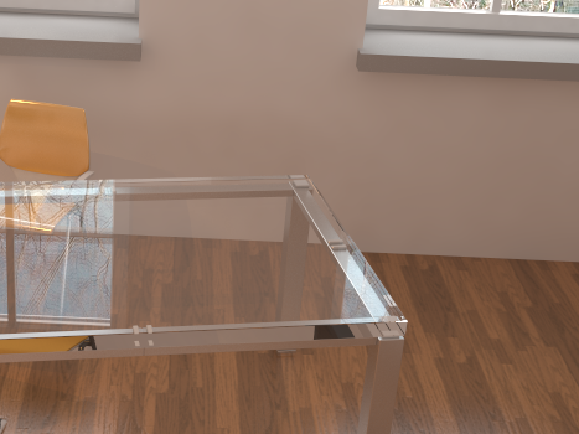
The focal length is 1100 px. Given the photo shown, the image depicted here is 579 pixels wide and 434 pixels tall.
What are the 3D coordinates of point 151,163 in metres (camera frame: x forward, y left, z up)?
(5.07, 0.64, 0.25)

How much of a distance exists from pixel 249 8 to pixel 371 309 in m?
1.95

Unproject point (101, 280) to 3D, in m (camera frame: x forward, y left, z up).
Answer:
(3.31, 0.57, -0.19)

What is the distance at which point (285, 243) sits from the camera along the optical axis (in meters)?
3.66

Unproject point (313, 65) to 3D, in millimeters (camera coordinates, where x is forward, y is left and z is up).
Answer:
(4937, -101, 676)

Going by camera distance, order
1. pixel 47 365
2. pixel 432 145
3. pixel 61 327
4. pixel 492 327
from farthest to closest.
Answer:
pixel 432 145
pixel 492 327
pixel 47 365
pixel 61 327

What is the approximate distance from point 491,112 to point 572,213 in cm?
67

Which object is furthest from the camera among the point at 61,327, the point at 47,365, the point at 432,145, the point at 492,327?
the point at 432,145

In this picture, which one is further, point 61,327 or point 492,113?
point 492,113

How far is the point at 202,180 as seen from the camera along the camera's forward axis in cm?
408

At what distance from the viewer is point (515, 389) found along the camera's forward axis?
14.4ft

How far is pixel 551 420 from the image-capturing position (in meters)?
4.21

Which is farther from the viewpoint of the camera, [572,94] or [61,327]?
[572,94]

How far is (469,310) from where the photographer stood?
4.92 m

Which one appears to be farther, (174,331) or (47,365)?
(47,365)

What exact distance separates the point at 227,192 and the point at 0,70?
1.47m

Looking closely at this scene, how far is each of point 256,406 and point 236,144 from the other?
143 cm

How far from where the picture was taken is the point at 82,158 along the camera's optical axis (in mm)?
4464

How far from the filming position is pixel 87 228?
363 centimetres

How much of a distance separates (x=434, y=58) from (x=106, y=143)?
152cm

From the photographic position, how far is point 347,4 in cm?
483

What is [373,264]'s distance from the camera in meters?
5.24

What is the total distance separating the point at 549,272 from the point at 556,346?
0.70m
